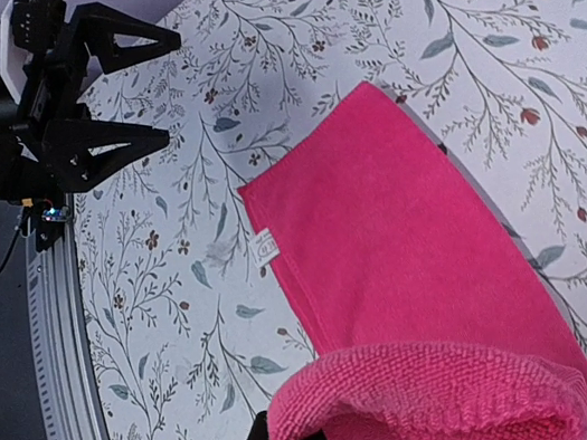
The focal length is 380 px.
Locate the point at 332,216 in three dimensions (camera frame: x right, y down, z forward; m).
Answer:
(0.029, -0.003, 0.278)

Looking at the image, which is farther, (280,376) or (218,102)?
(218,102)

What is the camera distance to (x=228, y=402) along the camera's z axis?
276mm

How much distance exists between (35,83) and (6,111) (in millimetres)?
34

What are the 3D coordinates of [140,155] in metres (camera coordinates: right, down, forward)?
(-0.103, -0.044, 0.241)

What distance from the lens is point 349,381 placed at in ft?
0.280

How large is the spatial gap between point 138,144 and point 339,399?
0.208 metres

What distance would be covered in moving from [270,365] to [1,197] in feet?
1.403

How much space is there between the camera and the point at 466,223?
9.17 inches

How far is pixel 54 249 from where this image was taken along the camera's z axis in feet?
1.490

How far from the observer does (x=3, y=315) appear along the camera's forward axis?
489mm

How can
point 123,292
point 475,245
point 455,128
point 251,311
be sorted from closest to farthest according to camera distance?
point 475,245 → point 455,128 → point 251,311 → point 123,292

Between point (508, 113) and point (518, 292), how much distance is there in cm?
12.9

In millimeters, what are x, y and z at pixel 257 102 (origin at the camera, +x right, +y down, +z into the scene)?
(-34, -113, 352)

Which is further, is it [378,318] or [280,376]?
[280,376]

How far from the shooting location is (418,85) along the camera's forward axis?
0.282m

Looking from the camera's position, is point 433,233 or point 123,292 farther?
point 123,292

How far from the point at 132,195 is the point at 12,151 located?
0.658 ft

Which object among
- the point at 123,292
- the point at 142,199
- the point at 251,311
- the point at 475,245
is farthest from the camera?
the point at 142,199

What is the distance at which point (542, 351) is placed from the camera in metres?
0.187

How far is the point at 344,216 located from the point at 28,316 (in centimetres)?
47.4

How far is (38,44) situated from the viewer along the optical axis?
170mm

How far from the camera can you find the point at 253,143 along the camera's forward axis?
1.113 feet
